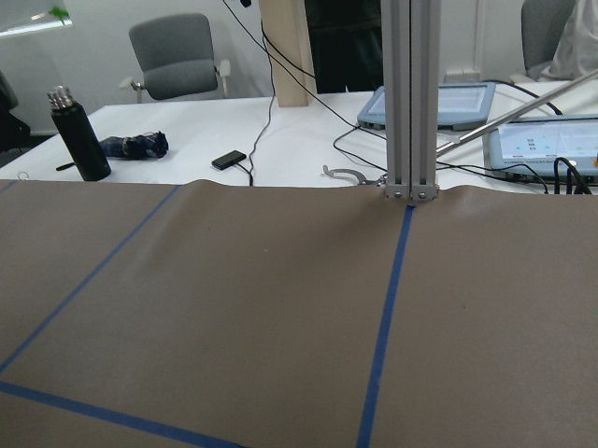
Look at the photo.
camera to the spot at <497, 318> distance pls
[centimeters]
Along the camera's viewing axis, the spot at <497, 318> is 42.9 centimeters out.
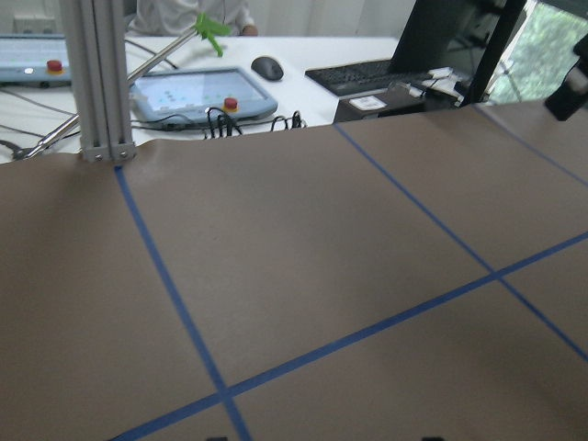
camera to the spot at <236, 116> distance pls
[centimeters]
Along the camera's viewing axis, the spot at <236, 116> is 90.6 centimeters out.
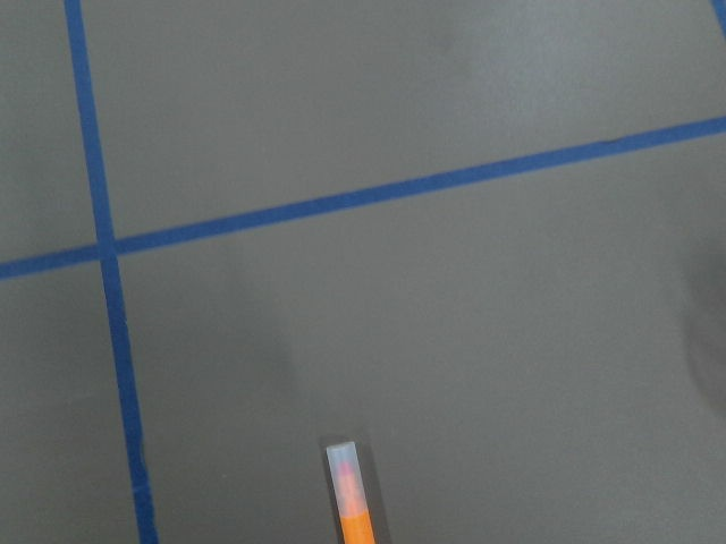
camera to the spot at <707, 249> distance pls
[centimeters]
Along the camera's viewing axis, the spot at <707, 249> is 30.9 centimeters out.
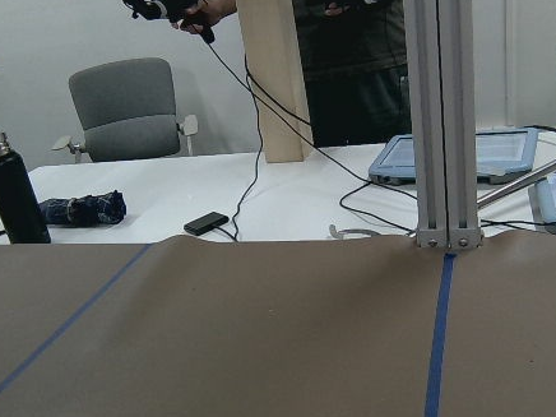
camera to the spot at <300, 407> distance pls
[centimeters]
Along the camera's viewing axis, the spot at <300, 407> is 46.3 centimeters out.
